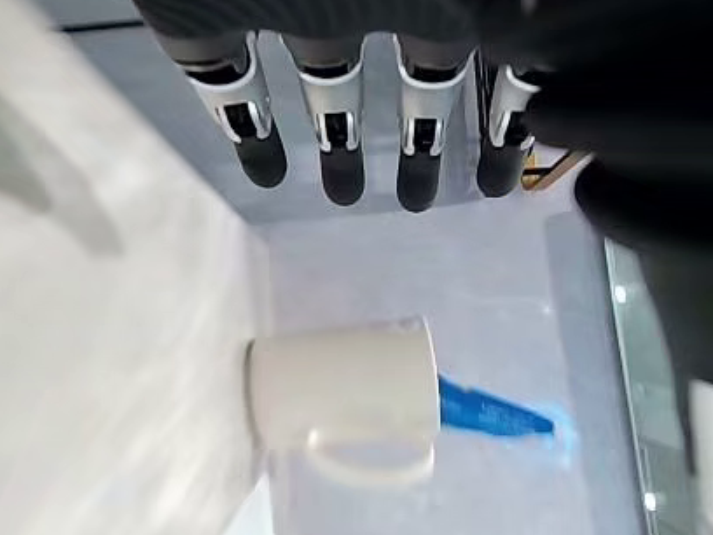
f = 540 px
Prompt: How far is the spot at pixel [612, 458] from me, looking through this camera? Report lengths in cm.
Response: Looks like 50.6 centimeters.

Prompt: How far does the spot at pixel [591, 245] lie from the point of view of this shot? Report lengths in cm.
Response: Roughly 52.2 centimeters.

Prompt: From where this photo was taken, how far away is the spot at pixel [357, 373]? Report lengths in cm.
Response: Depth: 37.0 centimeters.

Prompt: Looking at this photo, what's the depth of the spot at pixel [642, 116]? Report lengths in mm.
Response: Somewhere near 64 millimeters.

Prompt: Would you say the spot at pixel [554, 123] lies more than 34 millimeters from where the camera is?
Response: Yep.

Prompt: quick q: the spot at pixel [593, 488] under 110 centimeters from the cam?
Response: Yep.

